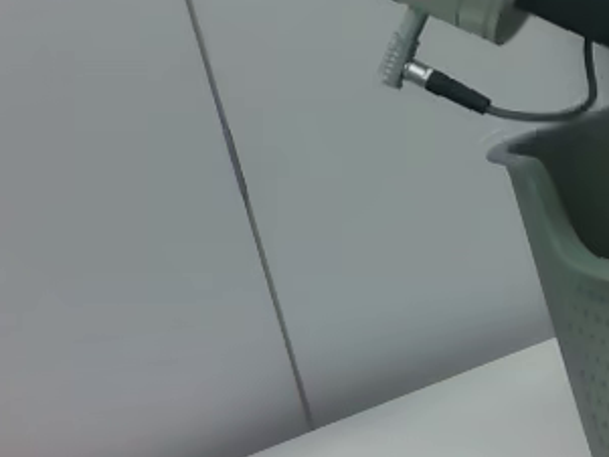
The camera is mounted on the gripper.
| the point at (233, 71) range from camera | 82.7 cm. |
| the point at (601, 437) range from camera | 52.4 cm. |
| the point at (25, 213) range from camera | 80.1 cm. |
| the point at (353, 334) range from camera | 87.6 cm. |
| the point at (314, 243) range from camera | 85.9 cm. |
